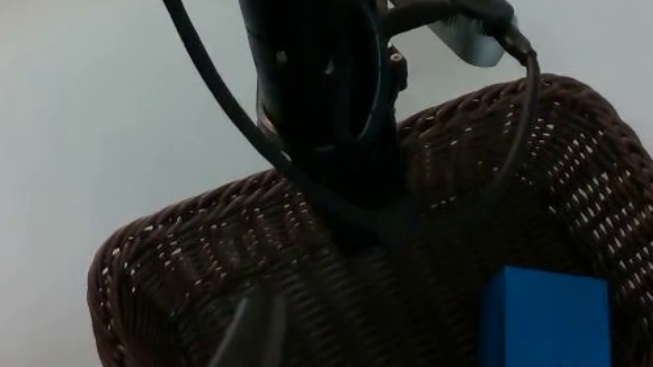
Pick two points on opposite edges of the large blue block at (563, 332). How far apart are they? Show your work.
True size ≈ 6.3 cm
Edges: (480, 325), (611, 337)
Size in the image = √((611 - 480)² + (337 - 325)²) = 132 px
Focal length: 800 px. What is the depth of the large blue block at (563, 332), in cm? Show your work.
Depth = focal length × true size / size in the image = 800 × 6.3 / 132 = 38.2 cm
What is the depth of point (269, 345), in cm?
9.8
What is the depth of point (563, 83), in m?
0.44
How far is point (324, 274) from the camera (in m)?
0.45
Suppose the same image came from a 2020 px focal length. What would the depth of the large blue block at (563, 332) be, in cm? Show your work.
Depth = focal length × true size / size in the image = 2020 × 6.3 / 132 = 96.4 cm
